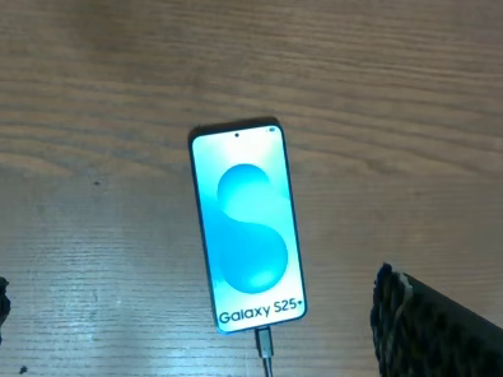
> Need the left-right offset of the phone wrt the fingertips. No need to be exact.
Right 4 centimetres
